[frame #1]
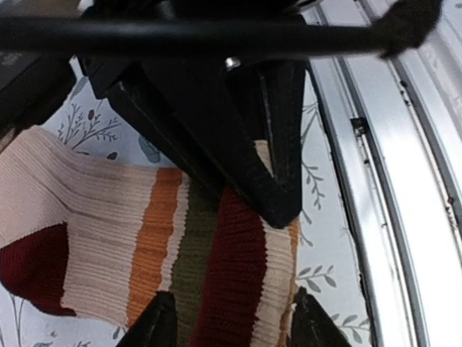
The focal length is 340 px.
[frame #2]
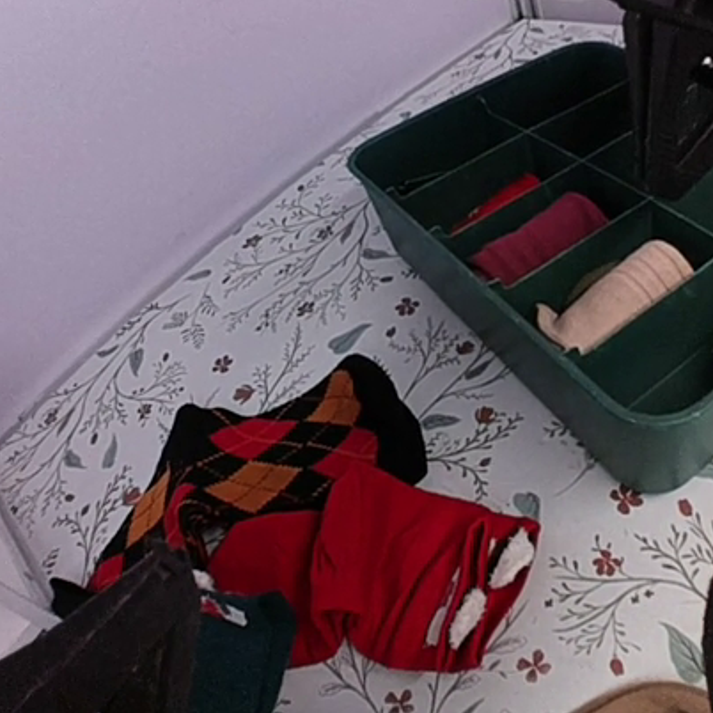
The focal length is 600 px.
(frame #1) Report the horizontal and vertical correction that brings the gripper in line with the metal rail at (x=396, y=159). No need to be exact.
Right: 3 inches, then up: 1 inch.
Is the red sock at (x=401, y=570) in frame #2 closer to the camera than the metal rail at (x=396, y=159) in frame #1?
No.
